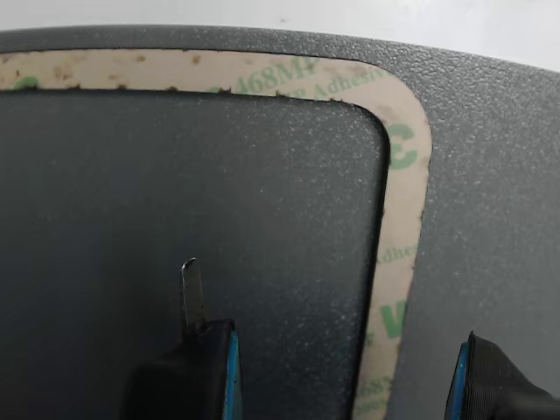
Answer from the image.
Report the depth value at pixel (125,322). -> It's roughly 17.5 cm from the lens.
Distance between pixel (443,224) and pixel (539,156) please -> Around 3.4 cm, point to point.
How far away from the viewer does pixel (539,156) sit? -> Somewhere near 15.4 cm.
Quick one: depth of pixel (278,152)? -> It's 15.5 cm away.
